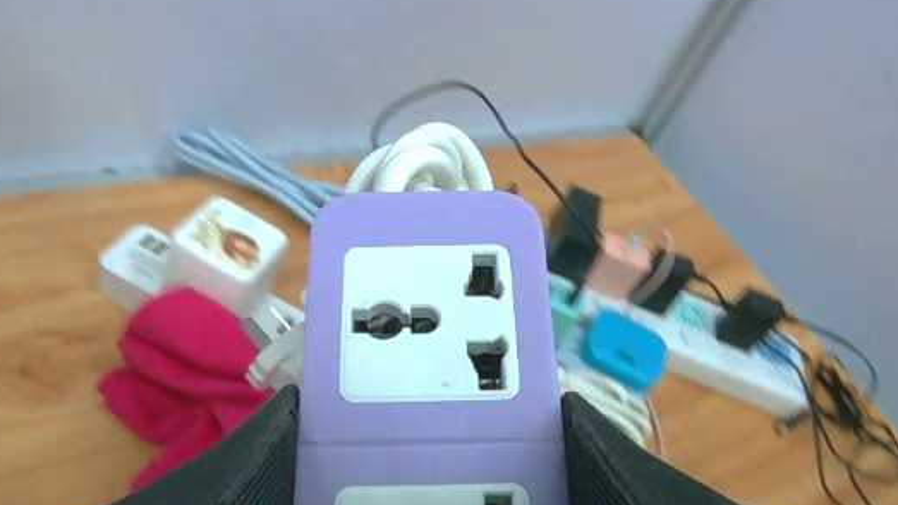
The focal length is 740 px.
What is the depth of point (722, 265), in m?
0.77
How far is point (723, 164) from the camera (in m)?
0.85
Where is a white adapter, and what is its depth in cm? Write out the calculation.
Position in the image: (227, 244)
Endpoints: (171, 234), (276, 274)
Size in the image = sqrt((276 - 171)^2 + (274 - 234)^2) = 112 px
Actual size ≈ 6.5 cm
Depth = focal length * actual size / size in the image = 740 * 6.5 / 112 = 42.9 cm
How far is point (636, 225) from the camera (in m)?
0.77
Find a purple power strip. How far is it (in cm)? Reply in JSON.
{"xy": [380, 442], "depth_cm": 13.5}
